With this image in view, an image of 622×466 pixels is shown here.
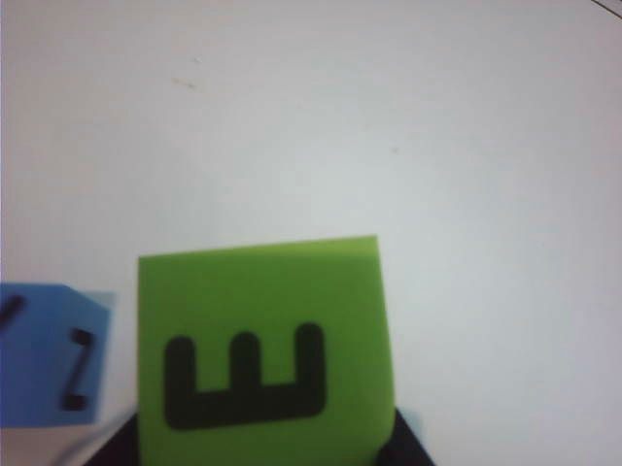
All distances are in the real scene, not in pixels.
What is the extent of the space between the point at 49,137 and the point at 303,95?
0.144 metres

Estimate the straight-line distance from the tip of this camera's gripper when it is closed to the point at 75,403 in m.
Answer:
0.116

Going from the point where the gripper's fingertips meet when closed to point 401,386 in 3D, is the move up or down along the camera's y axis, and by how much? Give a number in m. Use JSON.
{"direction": "down", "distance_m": 0.036}

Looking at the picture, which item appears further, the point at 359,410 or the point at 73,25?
the point at 73,25

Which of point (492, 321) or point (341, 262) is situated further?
point (492, 321)

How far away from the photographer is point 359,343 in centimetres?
8.2

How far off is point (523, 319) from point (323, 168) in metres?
0.131

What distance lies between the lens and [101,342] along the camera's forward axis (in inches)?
7.67

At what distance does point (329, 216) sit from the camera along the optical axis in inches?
9.39

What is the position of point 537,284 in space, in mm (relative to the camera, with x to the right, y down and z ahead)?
(116, 28, 233)

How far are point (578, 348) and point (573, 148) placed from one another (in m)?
0.119

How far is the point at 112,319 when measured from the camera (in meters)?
0.207

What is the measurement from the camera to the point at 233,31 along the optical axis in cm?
27.8

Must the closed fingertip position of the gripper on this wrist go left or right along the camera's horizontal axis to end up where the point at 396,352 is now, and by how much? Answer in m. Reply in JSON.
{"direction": "right", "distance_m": 0.048}

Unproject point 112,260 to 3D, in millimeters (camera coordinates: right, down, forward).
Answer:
(-102, 15, 222)

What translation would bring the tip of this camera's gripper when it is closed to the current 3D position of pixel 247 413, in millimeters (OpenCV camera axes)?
(-3, -5, -18)

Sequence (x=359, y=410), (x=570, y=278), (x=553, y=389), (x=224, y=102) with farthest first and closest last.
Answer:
(x=224, y=102) > (x=570, y=278) > (x=553, y=389) > (x=359, y=410)

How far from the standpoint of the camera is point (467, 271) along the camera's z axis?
23.3 centimetres

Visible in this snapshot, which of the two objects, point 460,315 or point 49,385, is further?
point 460,315

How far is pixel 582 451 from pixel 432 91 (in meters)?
0.207

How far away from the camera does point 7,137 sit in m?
0.241

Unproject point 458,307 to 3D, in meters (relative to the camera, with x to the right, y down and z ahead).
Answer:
(0.072, 0.039, 0.225)

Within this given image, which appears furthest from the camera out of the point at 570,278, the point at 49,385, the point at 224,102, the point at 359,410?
the point at 224,102

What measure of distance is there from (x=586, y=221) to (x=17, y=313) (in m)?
0.276

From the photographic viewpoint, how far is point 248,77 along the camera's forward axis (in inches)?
10.50

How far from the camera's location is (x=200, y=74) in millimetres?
265

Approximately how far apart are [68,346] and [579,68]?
327 millimetres
